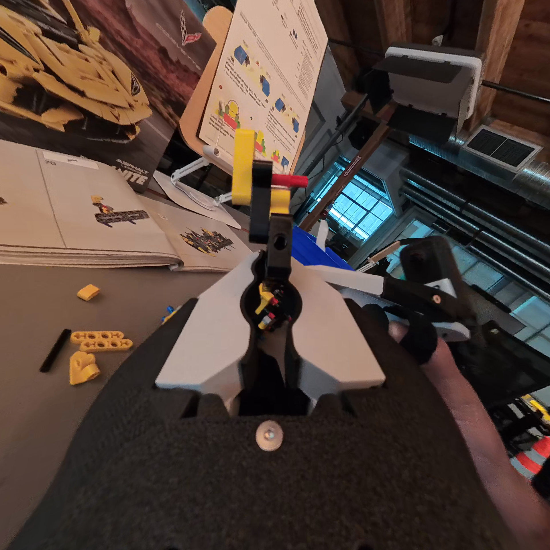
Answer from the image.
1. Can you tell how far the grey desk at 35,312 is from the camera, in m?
Roughly 0.156 m
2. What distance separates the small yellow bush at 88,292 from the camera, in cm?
Roughly 18.6 cm
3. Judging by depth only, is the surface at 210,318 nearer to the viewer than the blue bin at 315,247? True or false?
True
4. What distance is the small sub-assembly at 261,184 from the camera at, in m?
Roughly 0.093 m
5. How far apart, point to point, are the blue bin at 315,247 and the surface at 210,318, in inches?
Roughly 22.2 in
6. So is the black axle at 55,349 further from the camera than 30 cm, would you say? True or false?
False
